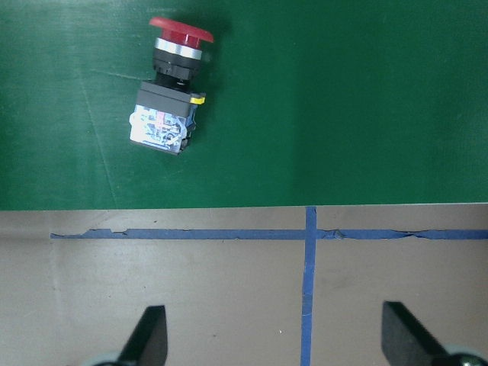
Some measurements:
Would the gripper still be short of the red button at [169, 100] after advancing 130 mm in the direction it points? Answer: no
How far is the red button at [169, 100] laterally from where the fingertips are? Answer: 59 mm left
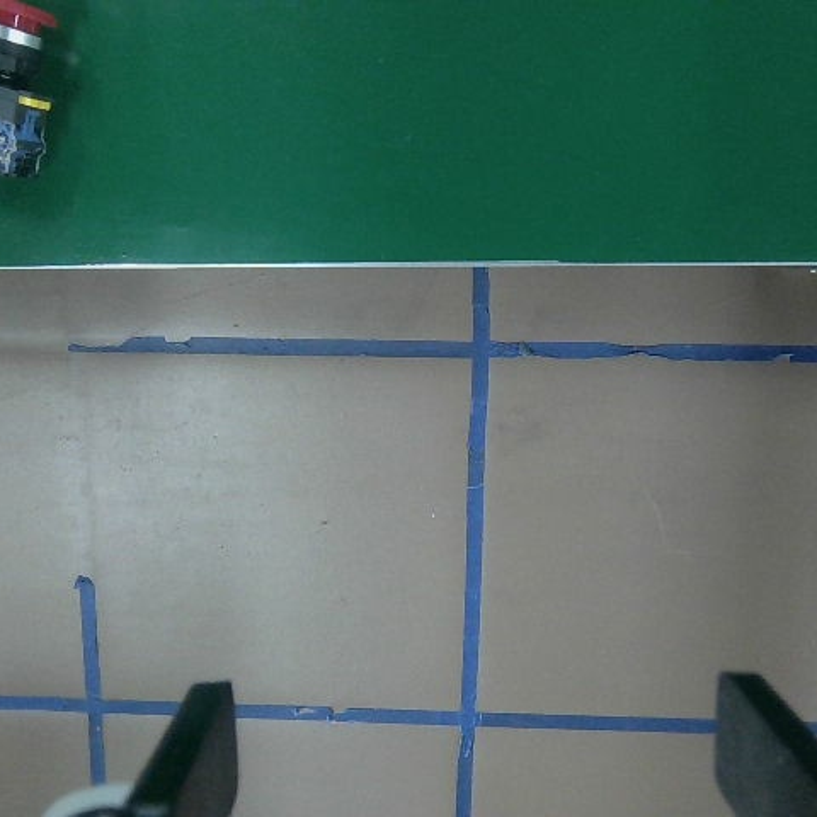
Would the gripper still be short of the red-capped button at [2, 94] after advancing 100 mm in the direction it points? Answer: yes
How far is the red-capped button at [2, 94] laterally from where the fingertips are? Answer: 204 mm left
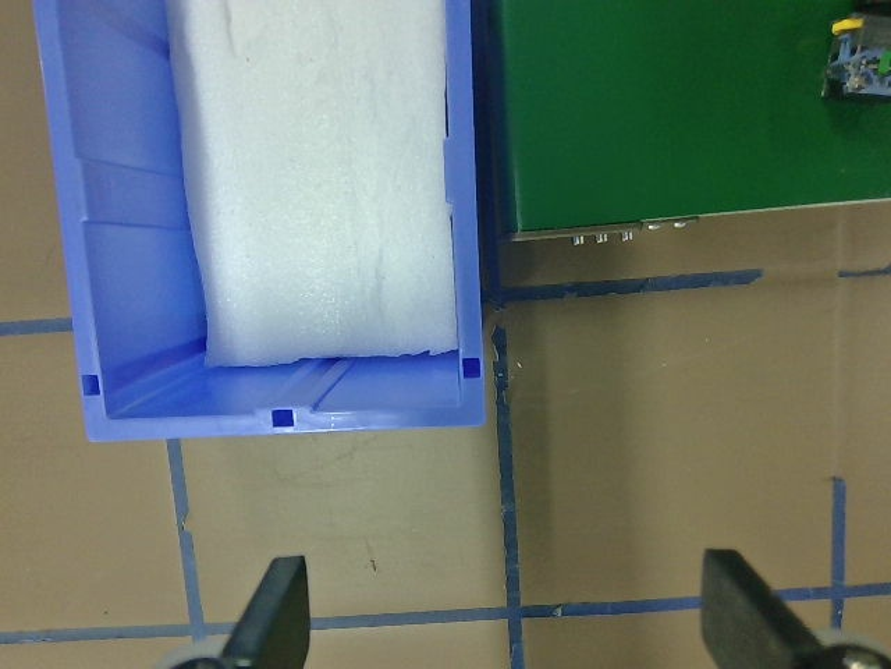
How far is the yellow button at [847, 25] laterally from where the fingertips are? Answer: 204 mm right
